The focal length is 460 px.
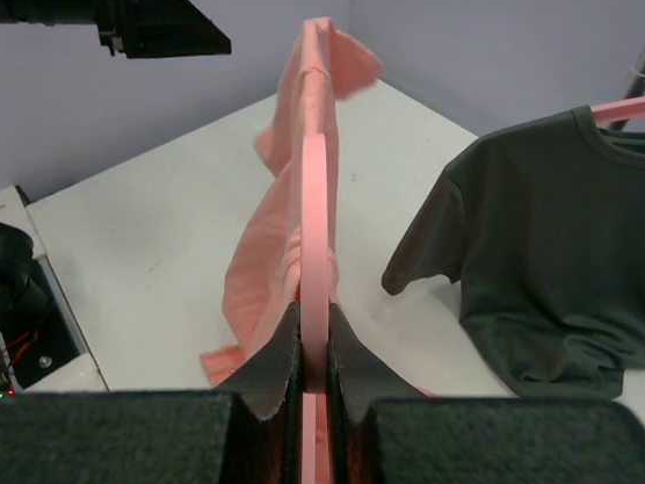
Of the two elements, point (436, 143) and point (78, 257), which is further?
point (436, 143)

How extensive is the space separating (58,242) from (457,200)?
591 mm

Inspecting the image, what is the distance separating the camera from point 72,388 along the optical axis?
20.72 inches

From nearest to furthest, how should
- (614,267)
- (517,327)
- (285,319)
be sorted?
1. (285,319)
2. (614,267)
3. (517,327)

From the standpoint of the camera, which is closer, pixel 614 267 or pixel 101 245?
pixel 614 267

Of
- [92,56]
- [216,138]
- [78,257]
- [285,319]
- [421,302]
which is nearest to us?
[285,319]

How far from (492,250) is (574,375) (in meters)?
0.162

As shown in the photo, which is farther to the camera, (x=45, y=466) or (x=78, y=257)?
(x=78, y=257)

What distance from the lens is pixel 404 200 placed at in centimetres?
71.6

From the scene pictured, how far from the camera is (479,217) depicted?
468mm

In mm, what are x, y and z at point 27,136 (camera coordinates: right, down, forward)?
(-482, -172, 736)

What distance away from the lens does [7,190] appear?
0.757 meters

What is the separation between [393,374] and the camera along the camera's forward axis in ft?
0.298

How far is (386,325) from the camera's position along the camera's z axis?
57.2 cm

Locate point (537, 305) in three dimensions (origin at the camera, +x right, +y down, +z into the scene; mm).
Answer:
(257, 76, 543)

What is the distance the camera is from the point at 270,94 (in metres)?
0.990

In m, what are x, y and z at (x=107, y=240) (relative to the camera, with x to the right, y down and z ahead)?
(-0.327, -0.002, 0.689)

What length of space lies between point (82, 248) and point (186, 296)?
199 millimetres

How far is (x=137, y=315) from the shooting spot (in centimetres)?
59.8

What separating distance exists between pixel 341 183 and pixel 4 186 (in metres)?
0.567

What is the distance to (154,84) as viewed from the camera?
32.22 inches

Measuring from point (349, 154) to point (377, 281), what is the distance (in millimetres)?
273

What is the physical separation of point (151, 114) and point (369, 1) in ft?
1.619
